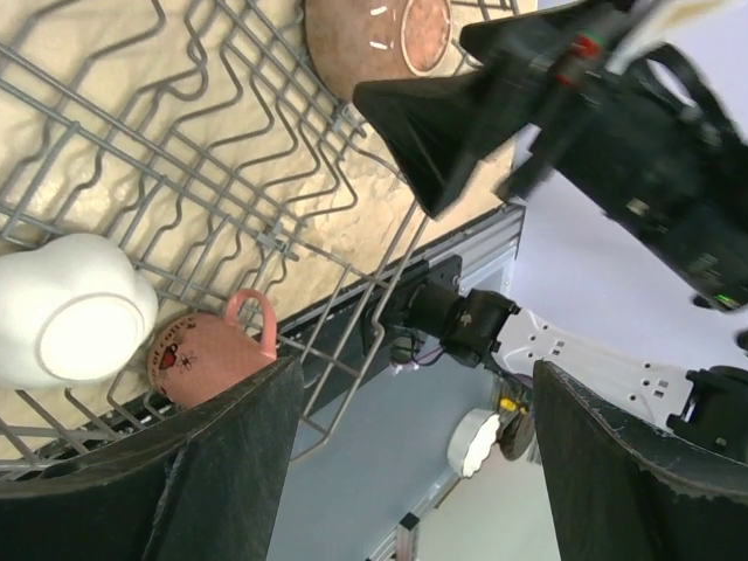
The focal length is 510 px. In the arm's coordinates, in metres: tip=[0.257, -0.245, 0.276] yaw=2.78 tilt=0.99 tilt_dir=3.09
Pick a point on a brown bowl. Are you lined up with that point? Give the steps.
Brown bowl: at (378, 40)
Going straight down, the gripper lands at: (31, 174)
Offset right in the image ≈ 0.214 m
Offset up in the image ≈ 0.050 m
Image right, in the arm's axes = (cos(yaw), sin(yaw)) = (cos(2.78), sin(2.78)) = (-0.935, 0.354)
Image up, in the arm's axes = (-sin(yaw), cos(yaw)) = (-0.354, -0.935)
Move = offset right × image right + offset up × image up = 0.214 × (-0.935, 0.354) + 0.050 × (-0.354, -0.935) = (-0.218, 0.029) m
New position = tip + move = (0.257, -0.245) + (-0.218, 0.029) = (0.039, -0.216) m
Length of the move = √((-0.218)² + 0.029²) = 0.220 m
Lined up (within 0.02 m)? 0.220 ≥ 0.02, so no
